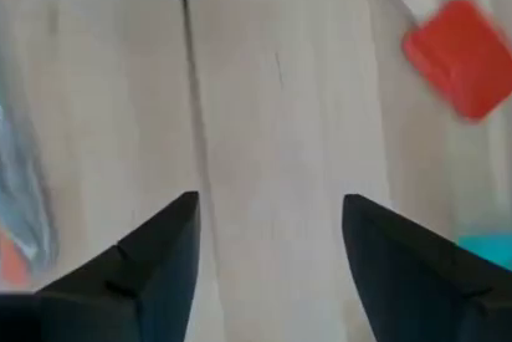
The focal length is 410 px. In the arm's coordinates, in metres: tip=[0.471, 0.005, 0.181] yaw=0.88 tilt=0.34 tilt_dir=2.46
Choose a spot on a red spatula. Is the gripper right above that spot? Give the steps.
Red spatula: pixel (460, 56)
Going straight down, the gripper lands at: (253, 164)
Offset right in the image ≈ 0.153 m
Offset up in the image ≈ 0.081 m
Image right, in the arm's axes = (cos(yaw), sin(yaw)) = (cos(0.88), sin(0.88)) = (0.637, 0.771)
Image up, in the arm's axes = (-sin(yaw), cos(yaw)) = (-0.771, 0.637)
Move = offset right × image right + offset up × image up = 0.153 × (0.637, 0.771) + 0.081 × (-0.771, 0.637) = (0.035, 0.170) m
New position = tip + move = (0.471, 0.005) + (0.035, 0.170) = (0.506, 0.175) m
Distance to move = √(0.035² + 0.170²) = 0.174 m
Lined up (within 0.02 m)? 0.174 ≥ 0.02, so no
